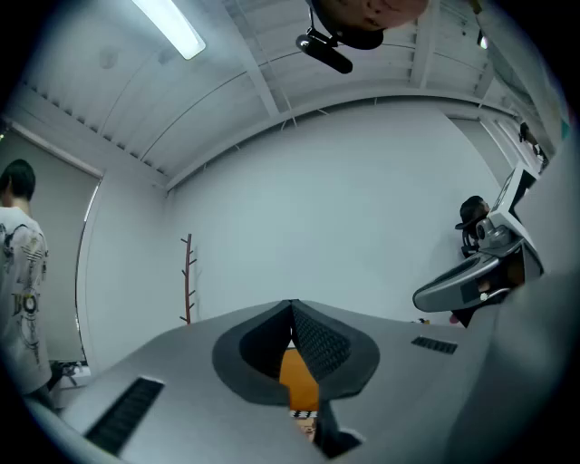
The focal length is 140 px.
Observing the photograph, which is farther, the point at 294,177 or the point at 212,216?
the point at 212,216

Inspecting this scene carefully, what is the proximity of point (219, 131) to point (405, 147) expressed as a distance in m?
2.10

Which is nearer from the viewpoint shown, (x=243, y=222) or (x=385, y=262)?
(x=385, y=262)

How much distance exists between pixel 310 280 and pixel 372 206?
2.364 feet

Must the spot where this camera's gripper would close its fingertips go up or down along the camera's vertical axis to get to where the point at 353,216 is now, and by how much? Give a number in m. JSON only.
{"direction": "up", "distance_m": 0.172}

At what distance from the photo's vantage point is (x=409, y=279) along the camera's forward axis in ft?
2.33

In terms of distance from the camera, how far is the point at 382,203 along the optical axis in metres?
0.91

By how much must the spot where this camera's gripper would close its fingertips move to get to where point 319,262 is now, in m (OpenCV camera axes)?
(0.208, 0.162, 0.831)

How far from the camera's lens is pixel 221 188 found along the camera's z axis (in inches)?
58.69

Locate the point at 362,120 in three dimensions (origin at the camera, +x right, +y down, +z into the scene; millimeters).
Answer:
(815, -1240, 1164)

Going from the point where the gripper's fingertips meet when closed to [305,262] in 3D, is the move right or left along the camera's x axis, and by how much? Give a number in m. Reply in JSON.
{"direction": "right", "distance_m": 0.115}

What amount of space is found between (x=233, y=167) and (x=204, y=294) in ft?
4.89

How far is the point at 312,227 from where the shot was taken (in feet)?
3.37

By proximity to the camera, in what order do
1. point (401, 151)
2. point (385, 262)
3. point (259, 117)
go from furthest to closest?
1. point (259, 117)
2. point (401, 151)
3. point (385, 262)

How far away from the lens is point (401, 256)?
30.27 inches

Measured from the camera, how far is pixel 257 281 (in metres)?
1.04

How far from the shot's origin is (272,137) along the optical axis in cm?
147.7

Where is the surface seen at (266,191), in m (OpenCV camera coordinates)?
(-0.208, -0.383, 1.254)

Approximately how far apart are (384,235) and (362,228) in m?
0.16

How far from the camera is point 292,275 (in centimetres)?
97.3

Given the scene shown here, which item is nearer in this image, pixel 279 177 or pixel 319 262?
pixel 319 262

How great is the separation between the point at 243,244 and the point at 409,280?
1.31 metres

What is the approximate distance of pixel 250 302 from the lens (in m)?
1.01

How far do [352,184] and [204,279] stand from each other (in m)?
1.64

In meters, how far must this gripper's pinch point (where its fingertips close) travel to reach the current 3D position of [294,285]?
0.90

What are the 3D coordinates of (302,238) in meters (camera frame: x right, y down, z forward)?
(0.101, 0.051, 1.027)

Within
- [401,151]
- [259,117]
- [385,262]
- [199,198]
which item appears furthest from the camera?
[199,198]
